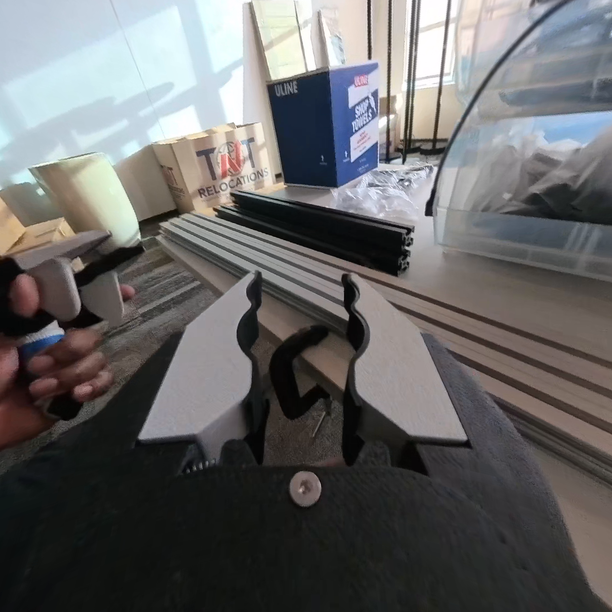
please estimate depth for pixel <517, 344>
Approx. 23.9 cm.
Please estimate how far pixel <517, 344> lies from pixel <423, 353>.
Approx. 21.2 cm.
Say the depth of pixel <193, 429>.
Approx. 6.4 cm.
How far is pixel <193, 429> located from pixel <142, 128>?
Approx. 375.4 cm.
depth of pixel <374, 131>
Approx. 79.0 cm.
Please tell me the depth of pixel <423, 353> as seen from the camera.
Approx. 8.7 cm.
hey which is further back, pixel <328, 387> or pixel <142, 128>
Pixel <142, 128>.
